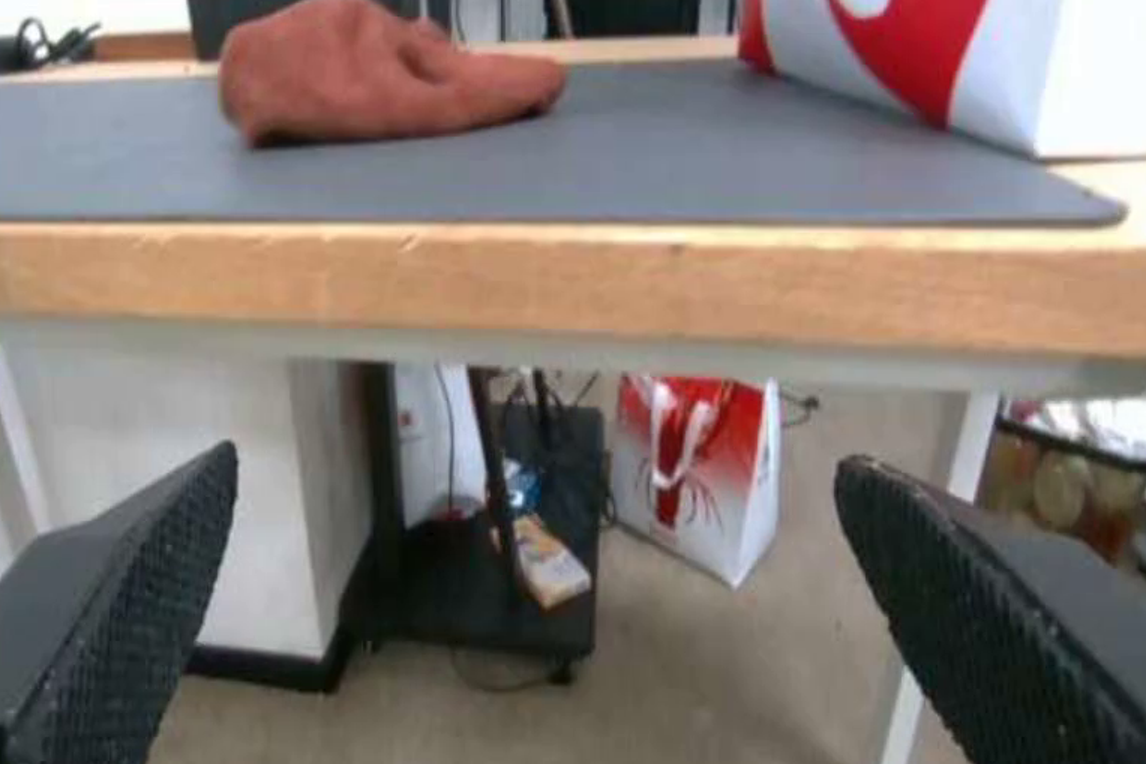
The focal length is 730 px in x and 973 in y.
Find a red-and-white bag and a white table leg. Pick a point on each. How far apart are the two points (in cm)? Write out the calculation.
Red-and-white bag: at (696, 442), depth ≈ 130.7 cm
White table leg: at (972, 439), depth ≈ 73.3 cm
Offset in the image plane ≈ 10.3 cm
Depth offset = 130.7 − 73.3 = 57.4 cm
Straight-line distance = √(offset in the image plane² + depth offset²) = √(10.3² + 57.4²) = 58.3 cm
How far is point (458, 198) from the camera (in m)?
0.233
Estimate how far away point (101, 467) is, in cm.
110.1
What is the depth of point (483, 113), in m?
0.323
